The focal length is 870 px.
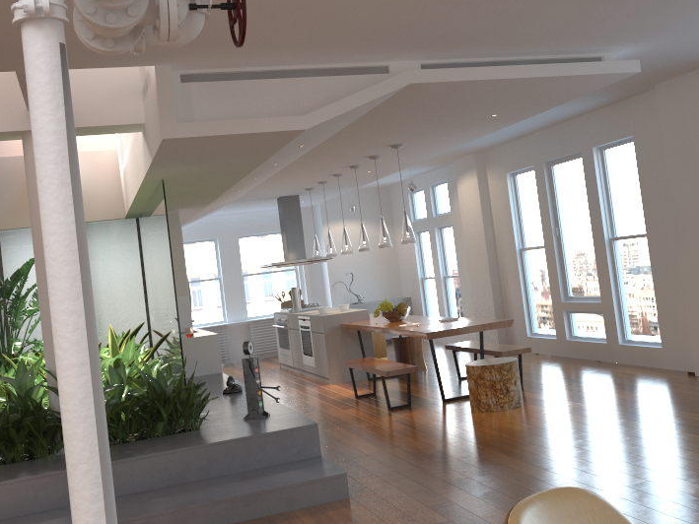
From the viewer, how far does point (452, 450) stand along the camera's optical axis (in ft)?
20.5

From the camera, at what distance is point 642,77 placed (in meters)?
7.42

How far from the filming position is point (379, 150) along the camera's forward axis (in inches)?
349

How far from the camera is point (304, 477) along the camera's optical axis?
17.7 ft

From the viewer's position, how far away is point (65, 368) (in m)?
2.27

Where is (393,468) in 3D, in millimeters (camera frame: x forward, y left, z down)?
(5946, -302, 1385)

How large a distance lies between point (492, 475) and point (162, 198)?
11.6 feet

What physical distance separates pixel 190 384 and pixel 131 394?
425mm

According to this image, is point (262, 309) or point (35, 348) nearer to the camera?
point (35, 348)

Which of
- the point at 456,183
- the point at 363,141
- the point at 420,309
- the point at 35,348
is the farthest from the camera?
the point at 420,309

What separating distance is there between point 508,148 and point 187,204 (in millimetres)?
4164

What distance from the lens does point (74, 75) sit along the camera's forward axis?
616 cm

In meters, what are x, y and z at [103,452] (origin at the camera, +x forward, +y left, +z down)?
(2.36, 0.64, 0.50)

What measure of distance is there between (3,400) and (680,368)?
5.93 meters

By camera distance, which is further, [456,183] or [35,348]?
[456,183]

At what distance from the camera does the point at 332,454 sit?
262 inches

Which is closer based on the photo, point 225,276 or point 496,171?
point 496,171

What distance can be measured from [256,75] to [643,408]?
3913 mm

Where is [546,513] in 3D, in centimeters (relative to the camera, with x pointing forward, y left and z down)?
(223, -50, 64)

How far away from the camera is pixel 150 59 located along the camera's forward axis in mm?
5054

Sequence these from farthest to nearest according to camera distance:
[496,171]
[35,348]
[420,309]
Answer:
[420,309], [496,171], [35,348]

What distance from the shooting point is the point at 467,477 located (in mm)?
5444

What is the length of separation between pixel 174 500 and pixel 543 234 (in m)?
6.47
